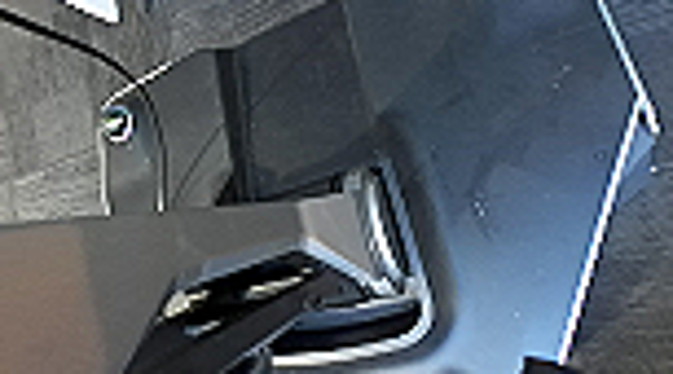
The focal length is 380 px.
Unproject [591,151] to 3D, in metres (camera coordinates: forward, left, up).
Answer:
(0.351, -0.231, 0.032)

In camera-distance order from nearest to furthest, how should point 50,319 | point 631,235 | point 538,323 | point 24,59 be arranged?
1. point 50,319
2. point 538,323
3. point 631,235
4. point 24,59

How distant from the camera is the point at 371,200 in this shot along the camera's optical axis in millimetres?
333

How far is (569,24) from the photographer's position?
1.211ft

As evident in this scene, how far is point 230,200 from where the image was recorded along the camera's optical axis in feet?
1.558

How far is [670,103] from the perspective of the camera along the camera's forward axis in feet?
1.865

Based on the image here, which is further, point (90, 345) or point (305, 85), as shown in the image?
point (305, 85)

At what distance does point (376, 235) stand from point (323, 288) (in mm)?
77

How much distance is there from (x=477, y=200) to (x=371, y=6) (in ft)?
0.824

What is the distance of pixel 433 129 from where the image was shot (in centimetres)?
40.3

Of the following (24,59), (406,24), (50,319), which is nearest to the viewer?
(50,319)

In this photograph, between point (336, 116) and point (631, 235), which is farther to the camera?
point (631, 235)

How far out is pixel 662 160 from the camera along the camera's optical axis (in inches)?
22.51

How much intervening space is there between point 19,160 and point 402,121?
1.105 m

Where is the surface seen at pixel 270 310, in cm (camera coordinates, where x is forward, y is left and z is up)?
(21.1, 3.6, -6.8)

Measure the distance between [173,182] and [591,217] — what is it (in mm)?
483

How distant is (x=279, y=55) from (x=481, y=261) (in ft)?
1.226

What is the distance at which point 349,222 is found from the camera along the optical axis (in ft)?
1.002

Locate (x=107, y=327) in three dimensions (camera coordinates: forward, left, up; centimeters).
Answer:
(11.0, 6.7, -4.1)

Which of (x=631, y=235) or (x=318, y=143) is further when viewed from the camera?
(x=631, y=235)

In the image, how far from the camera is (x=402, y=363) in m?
0.385

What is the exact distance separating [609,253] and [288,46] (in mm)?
576

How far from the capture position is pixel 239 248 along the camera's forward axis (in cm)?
18.4
